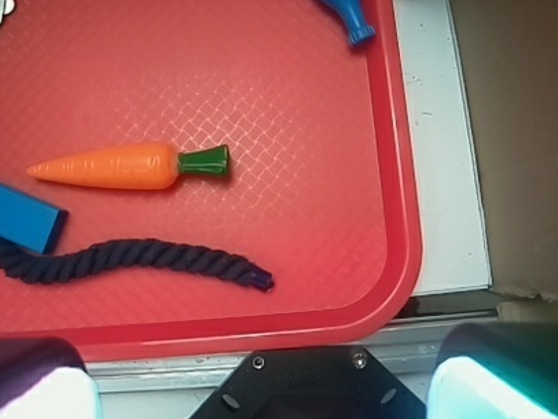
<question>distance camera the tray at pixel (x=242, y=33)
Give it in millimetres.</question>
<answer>296</answer>
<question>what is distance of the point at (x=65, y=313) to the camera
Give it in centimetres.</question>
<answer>27.7</answer>
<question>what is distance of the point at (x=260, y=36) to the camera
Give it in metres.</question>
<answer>0.296</answer>
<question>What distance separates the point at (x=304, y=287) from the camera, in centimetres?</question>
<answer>28.3</answer>
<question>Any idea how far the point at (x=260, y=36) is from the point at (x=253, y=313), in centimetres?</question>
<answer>18.0</answer>
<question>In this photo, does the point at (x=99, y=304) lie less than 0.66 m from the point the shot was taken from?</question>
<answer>yes</answer>
